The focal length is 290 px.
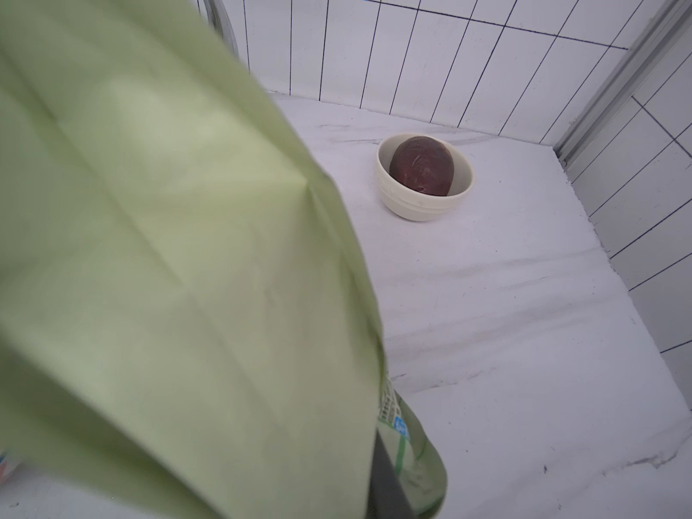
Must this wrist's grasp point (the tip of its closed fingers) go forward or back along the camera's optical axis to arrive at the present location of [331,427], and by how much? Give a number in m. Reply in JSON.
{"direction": "back", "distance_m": 0.037}

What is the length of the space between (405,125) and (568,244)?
1.006 feet

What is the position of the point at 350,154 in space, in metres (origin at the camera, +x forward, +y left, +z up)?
(0.452, -0.004, 0.152)

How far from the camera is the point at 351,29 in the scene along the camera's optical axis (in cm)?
46.7

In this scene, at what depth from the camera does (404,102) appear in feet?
1.740

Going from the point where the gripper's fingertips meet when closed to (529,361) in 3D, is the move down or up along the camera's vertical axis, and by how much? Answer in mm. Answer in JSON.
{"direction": "down", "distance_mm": 40}

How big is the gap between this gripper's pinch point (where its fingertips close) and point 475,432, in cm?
20.1

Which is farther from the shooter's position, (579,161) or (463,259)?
(579,161)

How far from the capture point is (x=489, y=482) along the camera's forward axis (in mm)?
224

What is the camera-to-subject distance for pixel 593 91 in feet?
1.576

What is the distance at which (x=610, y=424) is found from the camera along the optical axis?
0.267m

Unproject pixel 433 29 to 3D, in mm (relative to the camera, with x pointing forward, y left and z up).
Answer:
(456, -133, 329)

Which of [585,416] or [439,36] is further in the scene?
[439,36]

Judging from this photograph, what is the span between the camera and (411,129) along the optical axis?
52.5cm

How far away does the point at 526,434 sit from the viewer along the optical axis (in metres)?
0.249

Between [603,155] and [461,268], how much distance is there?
372 millimetres

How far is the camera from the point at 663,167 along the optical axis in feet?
1.402

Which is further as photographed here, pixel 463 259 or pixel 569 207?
pixel 569 207

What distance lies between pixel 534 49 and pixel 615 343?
398 millimetres

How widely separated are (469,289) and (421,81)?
1.181 feet

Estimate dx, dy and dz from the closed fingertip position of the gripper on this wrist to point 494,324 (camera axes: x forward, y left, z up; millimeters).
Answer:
(212, -155, -11)

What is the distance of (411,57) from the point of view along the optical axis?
484 millimetres

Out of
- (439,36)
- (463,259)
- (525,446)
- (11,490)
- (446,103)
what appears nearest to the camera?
(11,490)

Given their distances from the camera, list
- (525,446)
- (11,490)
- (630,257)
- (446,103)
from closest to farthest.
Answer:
(11,490) → (525,446) → (630,257) → (446,103)

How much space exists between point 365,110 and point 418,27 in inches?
5.44

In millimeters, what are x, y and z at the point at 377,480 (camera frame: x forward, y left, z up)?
(62, -7, -44)

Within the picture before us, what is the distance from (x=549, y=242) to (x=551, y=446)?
0.241m
